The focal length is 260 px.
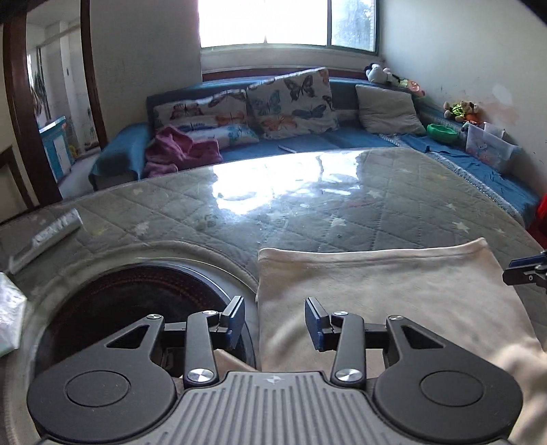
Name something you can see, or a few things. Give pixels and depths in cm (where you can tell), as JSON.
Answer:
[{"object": "silvery packet", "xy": [47, 236]}, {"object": "cream garment", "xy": [393, 291], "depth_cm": 21.8}, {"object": "quilted grey table cover", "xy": [307, 212], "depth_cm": 32.0}]

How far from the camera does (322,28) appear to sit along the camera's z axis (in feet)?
6.47

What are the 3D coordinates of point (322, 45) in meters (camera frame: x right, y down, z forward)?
(0.524, -2.101, 2.096)

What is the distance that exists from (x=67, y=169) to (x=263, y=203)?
3118 mm

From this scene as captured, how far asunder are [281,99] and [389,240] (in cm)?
158.2

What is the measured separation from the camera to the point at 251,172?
0.41 m

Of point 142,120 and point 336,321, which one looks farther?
point 142,120

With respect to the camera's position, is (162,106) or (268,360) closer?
(268,360)

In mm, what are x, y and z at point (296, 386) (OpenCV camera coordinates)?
(6, 41, 63)

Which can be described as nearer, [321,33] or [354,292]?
[354,292]

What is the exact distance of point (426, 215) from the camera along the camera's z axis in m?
0.32

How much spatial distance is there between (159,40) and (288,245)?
1817 millimetres

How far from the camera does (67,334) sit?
0.18 metres

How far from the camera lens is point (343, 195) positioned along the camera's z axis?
350 millimetres

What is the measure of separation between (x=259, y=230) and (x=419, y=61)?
9.061ft

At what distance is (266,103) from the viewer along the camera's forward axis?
4.996 feet

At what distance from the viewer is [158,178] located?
41.3cm

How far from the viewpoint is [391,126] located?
1.70m
